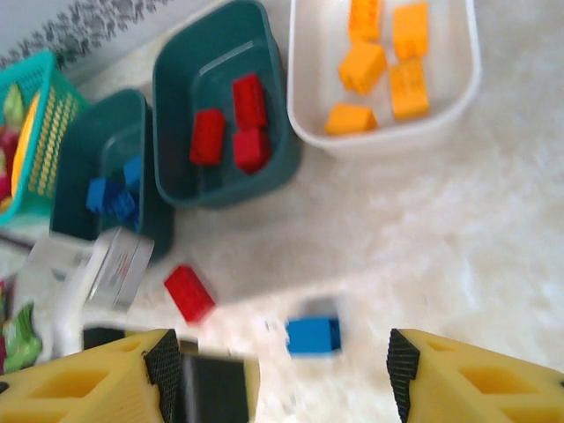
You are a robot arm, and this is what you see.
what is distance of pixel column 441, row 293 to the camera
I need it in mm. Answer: approximately 292 mm
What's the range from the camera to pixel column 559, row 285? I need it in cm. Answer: approximately 25.9 cm
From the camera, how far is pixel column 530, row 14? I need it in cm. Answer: approximately 32.1 cm
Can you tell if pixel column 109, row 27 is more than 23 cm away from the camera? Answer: yes
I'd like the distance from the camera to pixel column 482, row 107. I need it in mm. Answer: approximately 318 mm
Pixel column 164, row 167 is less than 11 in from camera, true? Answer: no
